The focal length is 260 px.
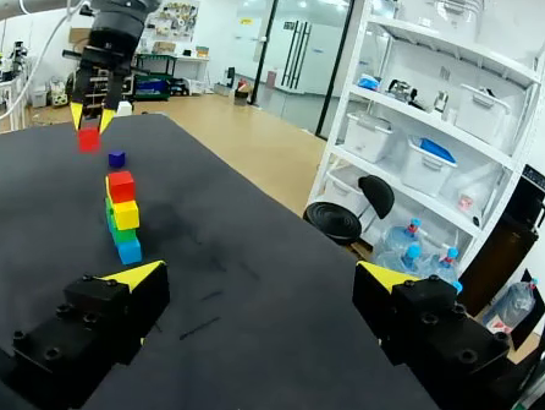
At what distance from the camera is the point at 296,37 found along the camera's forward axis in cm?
324.9

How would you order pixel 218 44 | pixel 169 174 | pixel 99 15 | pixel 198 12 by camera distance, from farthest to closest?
1. pixel 218 44
2. pixel 198 12
3. pixel 169 174
4. pixel 99 15

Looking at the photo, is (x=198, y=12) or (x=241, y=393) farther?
(x=198, y=12)

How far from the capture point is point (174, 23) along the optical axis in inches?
136.59

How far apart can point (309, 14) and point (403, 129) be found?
8.715 feet

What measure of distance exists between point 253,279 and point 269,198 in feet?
0.754

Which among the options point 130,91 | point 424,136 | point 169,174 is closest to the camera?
point 169,174

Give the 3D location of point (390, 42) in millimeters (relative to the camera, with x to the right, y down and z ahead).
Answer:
(855, -1134, 1435)

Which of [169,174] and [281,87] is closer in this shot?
[169,174]

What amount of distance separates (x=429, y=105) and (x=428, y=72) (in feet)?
0.765

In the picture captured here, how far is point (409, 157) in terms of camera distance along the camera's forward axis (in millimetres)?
1214

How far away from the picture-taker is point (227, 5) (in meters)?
3.781

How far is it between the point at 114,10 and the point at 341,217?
4.114 feet

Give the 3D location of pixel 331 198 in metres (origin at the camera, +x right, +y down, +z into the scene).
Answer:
(0.399, -0.037, 1.720)

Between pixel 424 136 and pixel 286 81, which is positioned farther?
pixel 286 81

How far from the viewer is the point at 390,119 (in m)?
1.598

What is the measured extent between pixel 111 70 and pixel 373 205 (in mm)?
1178

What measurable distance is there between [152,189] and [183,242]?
0.550ft

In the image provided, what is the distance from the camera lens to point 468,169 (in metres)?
1.335

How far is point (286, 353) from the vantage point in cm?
27.8

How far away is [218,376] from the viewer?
0.233 metres

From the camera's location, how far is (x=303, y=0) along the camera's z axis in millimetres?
2940

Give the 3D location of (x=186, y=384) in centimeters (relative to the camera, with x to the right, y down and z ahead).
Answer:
(-8.9, 19.3, 21.4)
